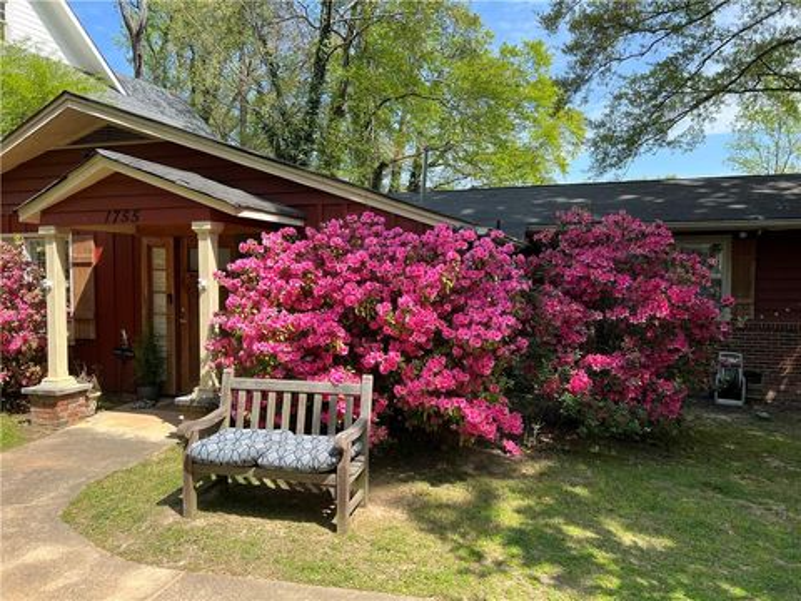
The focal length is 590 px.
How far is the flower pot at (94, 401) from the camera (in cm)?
750.0
